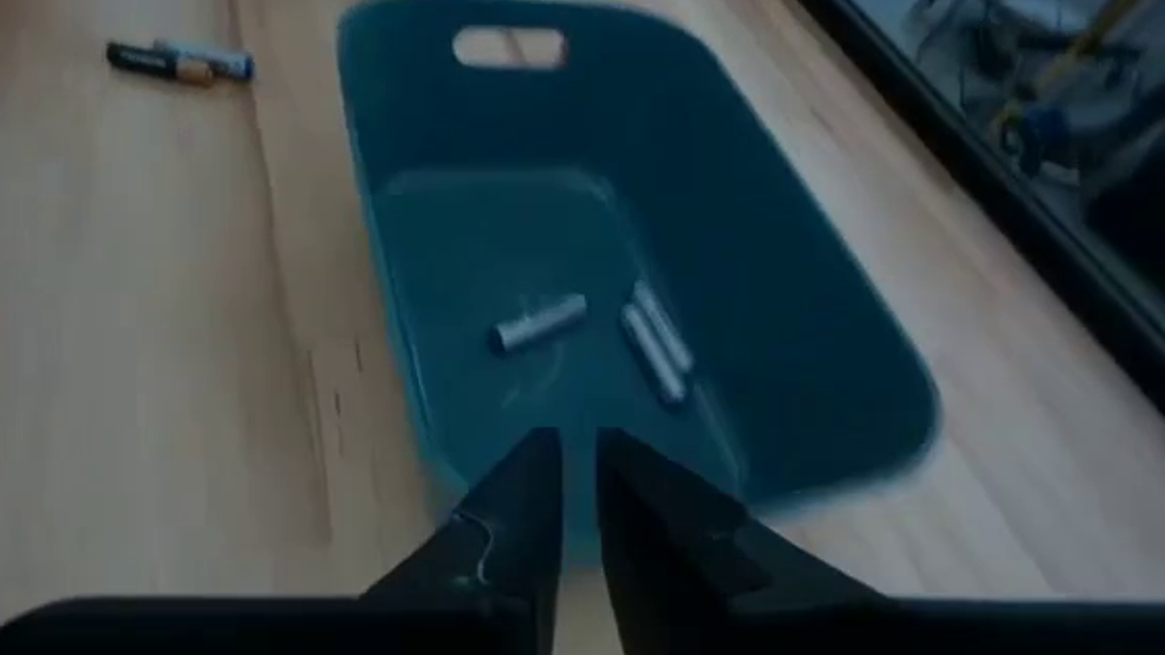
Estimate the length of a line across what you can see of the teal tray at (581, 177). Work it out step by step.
Real span ≈ 15.5 cm
Edges: (384, 295), (814, 203)
Span in pixels = √((814 - 384)² + (295 - 203)²) = 440 px
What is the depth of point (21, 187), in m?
0.252
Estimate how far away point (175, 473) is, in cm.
20.6
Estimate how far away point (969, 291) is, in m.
0.343
